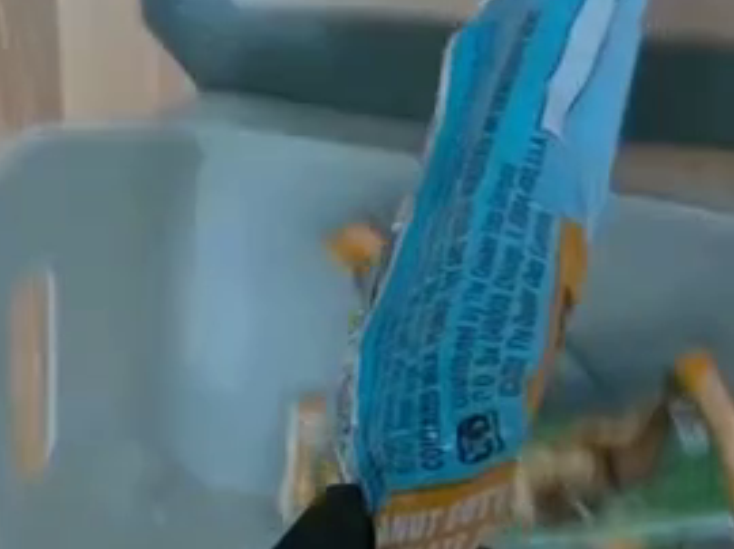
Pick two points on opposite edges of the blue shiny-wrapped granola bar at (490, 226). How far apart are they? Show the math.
Actual size: about 1.9 cm
Opposite edges: (414, 203), (586, 256)
Apparent size = sqrt((586 - 414)^2 + (256 - 203)^2) = 180 px
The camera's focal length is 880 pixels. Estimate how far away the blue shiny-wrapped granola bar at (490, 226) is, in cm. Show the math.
Depth = focal length * actual size / apparent size = 880 * 1.9 / 180 = 9.3 cm
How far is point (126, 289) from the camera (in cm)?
27.1
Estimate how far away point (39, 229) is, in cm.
20.3
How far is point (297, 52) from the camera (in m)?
0.23
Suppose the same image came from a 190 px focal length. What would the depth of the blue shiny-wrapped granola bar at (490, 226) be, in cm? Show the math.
Depth = focal length * actual size / apparent size = 190 * 1.9 / 180 = 2.0 cm
